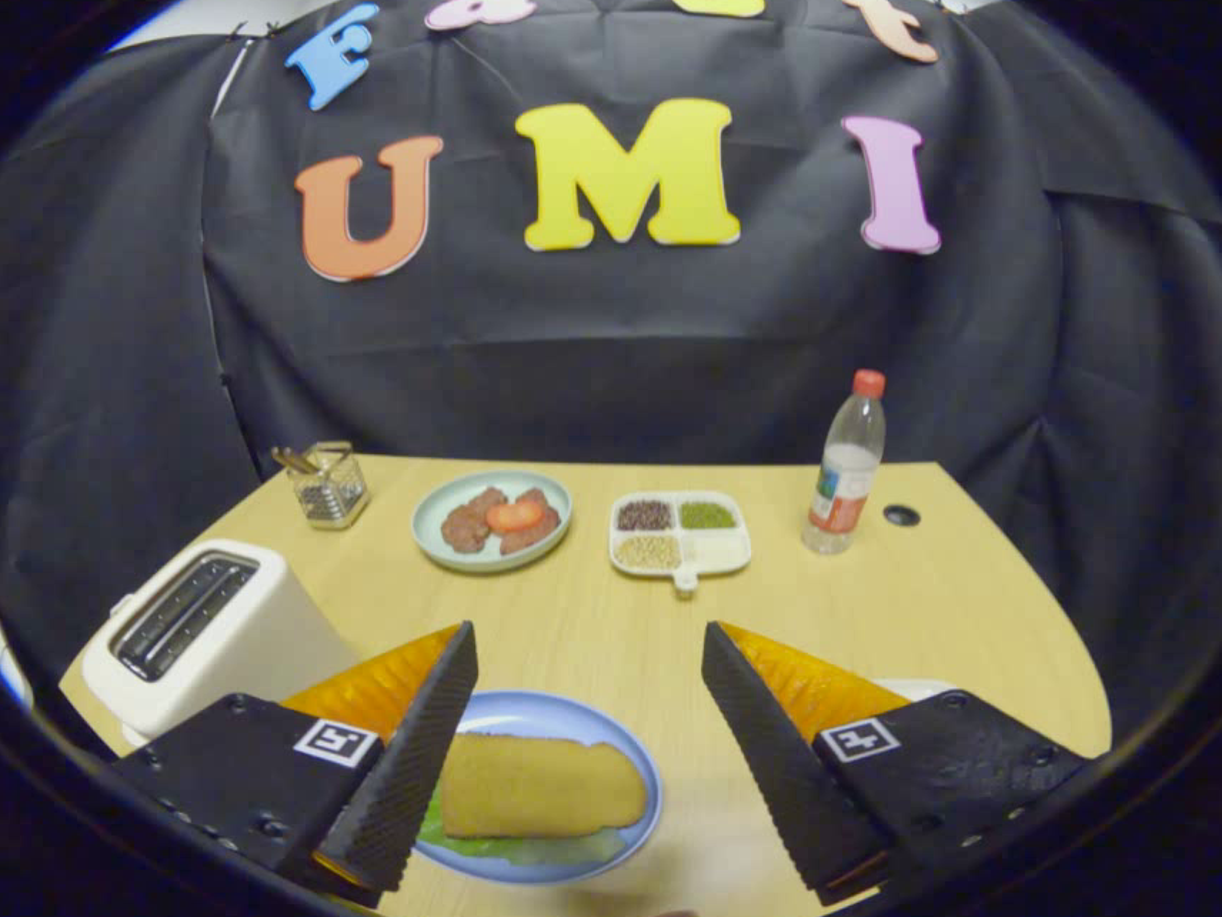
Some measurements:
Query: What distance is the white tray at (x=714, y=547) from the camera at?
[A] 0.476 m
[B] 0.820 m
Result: [A]
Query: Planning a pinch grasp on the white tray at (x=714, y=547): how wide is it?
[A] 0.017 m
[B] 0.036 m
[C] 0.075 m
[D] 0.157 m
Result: [D]
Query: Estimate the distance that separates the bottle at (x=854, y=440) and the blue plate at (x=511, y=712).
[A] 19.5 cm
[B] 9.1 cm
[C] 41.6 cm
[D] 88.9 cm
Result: [C]
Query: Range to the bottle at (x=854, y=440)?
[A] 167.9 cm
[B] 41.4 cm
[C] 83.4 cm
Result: [B]
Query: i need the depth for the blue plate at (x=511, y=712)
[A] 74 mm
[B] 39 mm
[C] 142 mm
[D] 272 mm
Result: [D]
